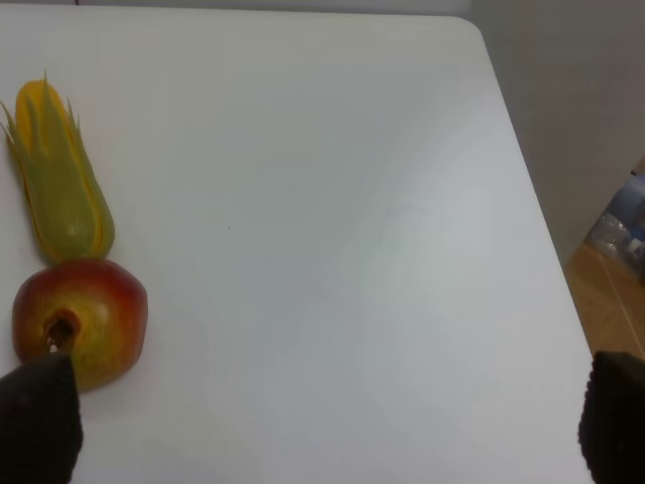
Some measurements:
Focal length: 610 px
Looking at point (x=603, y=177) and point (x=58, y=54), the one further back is point (x=603, y=177).
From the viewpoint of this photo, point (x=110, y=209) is 47.0 cm away.
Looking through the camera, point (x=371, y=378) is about 39.5 cm away.
